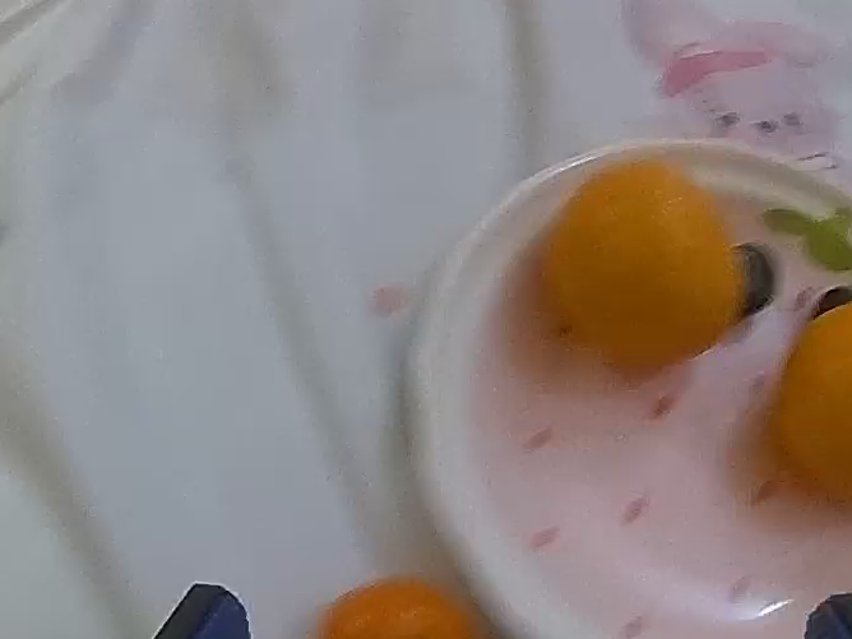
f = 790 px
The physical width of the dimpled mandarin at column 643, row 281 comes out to 2.2 inches.
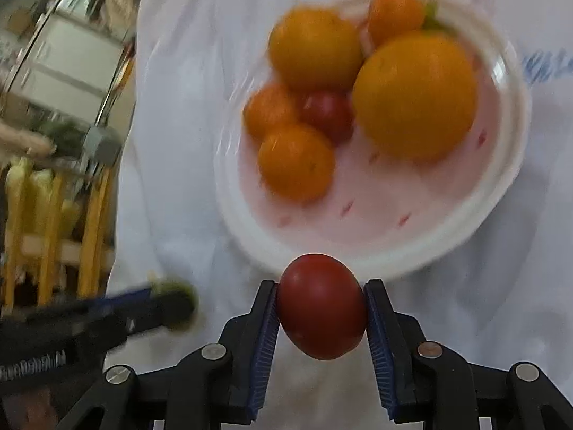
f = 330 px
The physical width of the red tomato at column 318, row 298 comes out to 1.2 inches.
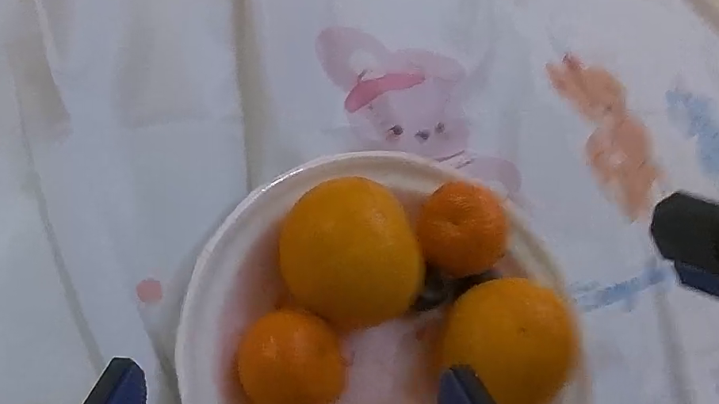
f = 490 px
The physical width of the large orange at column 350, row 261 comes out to 2.1 inches.
